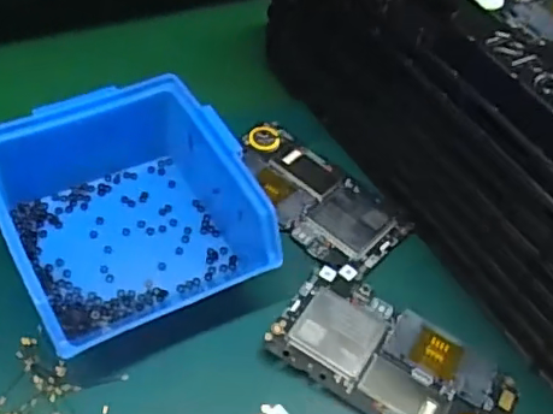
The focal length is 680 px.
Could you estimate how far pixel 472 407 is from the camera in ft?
1.15

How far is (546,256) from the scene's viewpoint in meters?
0.34

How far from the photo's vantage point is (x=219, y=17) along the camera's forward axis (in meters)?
0.57

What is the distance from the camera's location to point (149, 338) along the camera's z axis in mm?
358

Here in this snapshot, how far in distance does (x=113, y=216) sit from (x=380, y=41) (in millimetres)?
187

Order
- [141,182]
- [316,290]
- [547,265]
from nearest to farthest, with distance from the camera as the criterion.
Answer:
[547,265], [316,290], [141,182]

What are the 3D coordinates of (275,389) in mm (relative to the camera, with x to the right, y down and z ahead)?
(-1, 92, 342)

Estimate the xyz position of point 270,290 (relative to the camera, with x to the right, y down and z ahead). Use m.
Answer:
(-0.003, 0.047, 0.377)

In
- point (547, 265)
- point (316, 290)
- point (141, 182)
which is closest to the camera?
point (547, 265)

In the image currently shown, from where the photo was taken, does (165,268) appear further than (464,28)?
Yes

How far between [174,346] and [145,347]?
15 millimetres

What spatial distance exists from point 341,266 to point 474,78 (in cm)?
12.8

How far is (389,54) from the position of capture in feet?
1.28

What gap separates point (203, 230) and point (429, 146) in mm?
140

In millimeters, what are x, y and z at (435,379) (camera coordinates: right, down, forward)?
(83, 90, 356)

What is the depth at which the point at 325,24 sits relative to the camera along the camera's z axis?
1.424 feet

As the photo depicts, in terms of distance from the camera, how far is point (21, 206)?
0.40 meters

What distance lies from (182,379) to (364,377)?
0.307 ft

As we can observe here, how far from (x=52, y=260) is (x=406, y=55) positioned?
0.750 feet

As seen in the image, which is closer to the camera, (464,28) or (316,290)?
(464,28)

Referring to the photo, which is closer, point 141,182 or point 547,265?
point 547,265

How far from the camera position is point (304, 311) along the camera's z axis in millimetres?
369

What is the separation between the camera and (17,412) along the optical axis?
32.3cm
